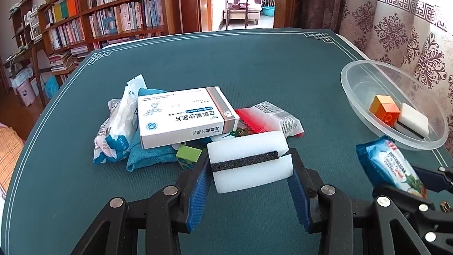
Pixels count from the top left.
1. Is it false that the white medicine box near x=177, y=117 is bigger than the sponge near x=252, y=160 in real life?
No
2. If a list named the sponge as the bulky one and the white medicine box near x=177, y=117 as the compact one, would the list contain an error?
Yes
